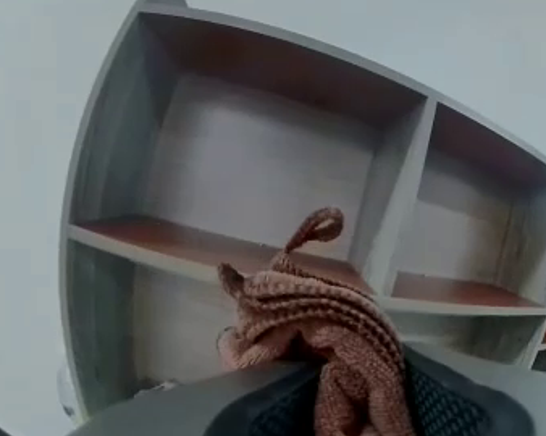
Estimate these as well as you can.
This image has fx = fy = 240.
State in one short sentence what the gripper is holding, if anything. The gripper is holding a reddish-brown cloth with a loop.
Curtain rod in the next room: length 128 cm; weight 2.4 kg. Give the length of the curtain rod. 128 cm
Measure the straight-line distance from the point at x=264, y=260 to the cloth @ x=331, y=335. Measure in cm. 17.8 cm.
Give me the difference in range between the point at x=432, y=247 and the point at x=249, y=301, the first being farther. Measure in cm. 21.9 cm.
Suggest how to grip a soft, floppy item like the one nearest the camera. Pinch a thick fold firmly.
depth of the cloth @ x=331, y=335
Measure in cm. 9.2 cm.
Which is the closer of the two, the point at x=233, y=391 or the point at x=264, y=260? The point at x=233, y=391.
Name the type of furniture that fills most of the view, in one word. Shelf
